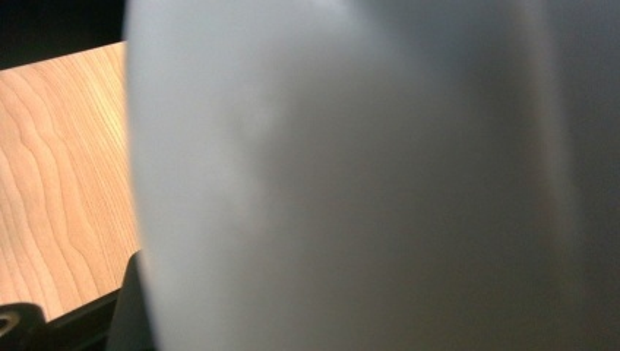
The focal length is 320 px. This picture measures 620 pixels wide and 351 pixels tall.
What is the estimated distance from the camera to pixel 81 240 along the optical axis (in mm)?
249

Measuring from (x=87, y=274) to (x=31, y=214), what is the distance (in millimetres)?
80

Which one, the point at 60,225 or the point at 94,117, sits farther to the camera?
the point at 94,117

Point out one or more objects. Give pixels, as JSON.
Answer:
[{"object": "pale bottle wall", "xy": [351, 176]}]

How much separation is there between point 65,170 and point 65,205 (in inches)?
1.58

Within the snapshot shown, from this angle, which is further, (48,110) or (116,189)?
(48,110)

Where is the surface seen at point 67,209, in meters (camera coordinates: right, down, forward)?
(-0.202, 0.028, 0.265)

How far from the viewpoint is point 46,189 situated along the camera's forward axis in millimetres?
275

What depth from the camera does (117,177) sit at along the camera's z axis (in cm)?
28.7

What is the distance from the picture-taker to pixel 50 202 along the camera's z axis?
26.8 cm

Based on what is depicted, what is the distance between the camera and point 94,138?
0.31 m

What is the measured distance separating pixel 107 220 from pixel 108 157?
0.07 meters

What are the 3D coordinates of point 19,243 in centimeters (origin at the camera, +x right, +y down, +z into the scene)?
(-22.5, 5.2, 24.5)

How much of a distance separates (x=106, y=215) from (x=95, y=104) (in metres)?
0.15

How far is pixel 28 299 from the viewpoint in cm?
22.2

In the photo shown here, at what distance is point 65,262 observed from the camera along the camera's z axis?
239 mm

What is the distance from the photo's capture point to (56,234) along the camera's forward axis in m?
0.25
